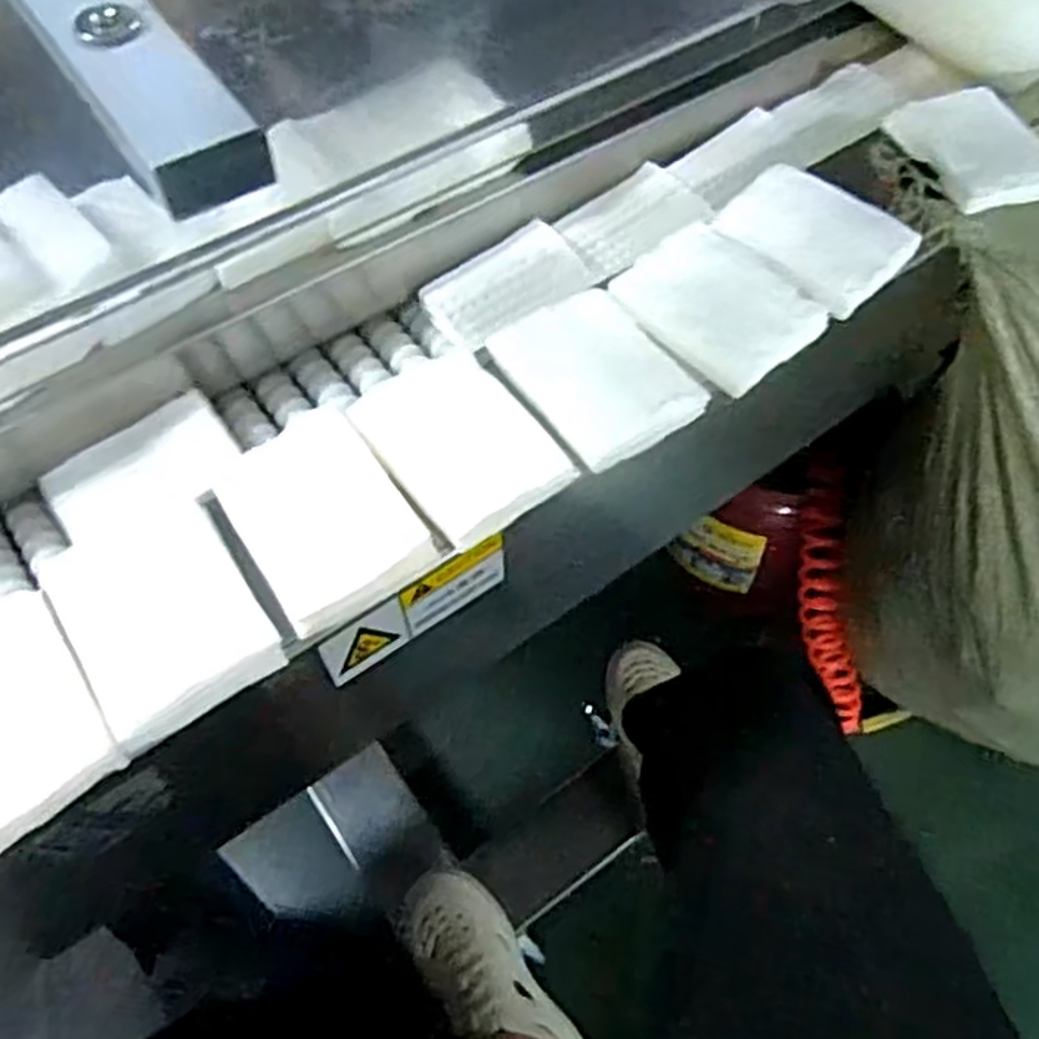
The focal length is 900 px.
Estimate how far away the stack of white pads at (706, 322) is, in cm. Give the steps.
Edge pixels: (647, 253), (786, 361)
Real size ≈ 9.8 cm
Size in the image = √((786 − 647)² + (361 − 253)²) = 176 px
Distance from the camera = focal length × real size ÷ size in the image = 900 × 9.8 ÷ 176 = 50.1 cm
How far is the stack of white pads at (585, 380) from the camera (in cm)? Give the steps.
Edge pixels: (539, 309), (660, 442)
Real size ≈ 9.4 cm
Size in the image = √((660 − 539)² + (442 − 309)²) = 180 px
Distance from the camera = focal length × real size ÷ size in the image = 900 × 9.4 ÷ 180 = 47.0 cm
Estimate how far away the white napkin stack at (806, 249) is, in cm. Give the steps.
Edge pixels: (749, 184), (885, 286)
Real size ≈ 9.8 cm
Size in the image = √((885 − 749)² + (286 − 184)²) = 170 px
Distance from the camera = focal length × real size ÷ size in the image = 900 × 9.8 ÷ 170 = 51.9 cm
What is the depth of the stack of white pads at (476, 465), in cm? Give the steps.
Edge pixels: (404, 372), (520, 516)
Real size ≈ 9.2 cm
Size in the image = √((520 − 404)² + (516 − 372)²) = 185 px
Distance from the camera = focal length × real size ÷ size in the image = 900 × 9.2 ÷ 185 = 44.8 cm
